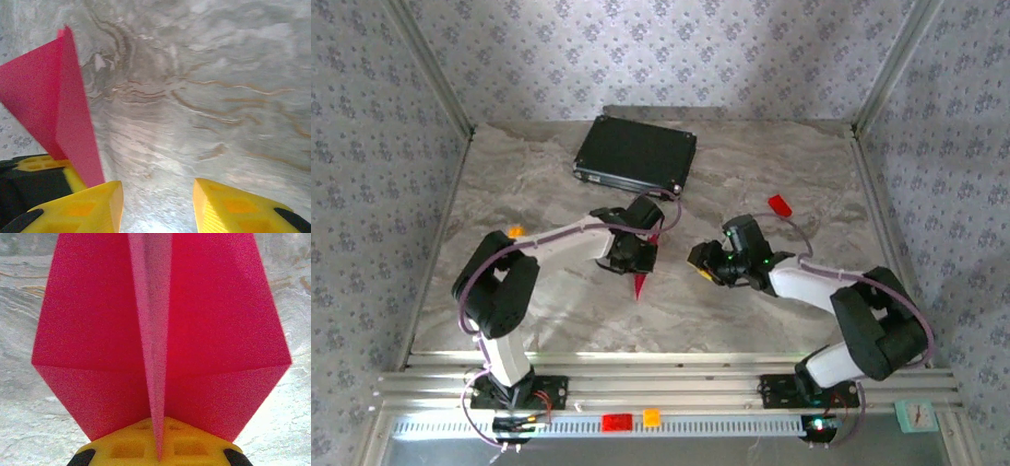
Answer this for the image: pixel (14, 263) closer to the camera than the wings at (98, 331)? nope
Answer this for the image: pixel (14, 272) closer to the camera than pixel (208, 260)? nope
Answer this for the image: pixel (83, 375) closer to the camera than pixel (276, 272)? yep
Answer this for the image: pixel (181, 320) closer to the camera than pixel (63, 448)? yep
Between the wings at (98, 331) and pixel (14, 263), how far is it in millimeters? about 63 mm
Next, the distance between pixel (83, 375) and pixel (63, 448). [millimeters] about 80 mm
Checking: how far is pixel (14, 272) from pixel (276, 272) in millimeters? about 135 mm
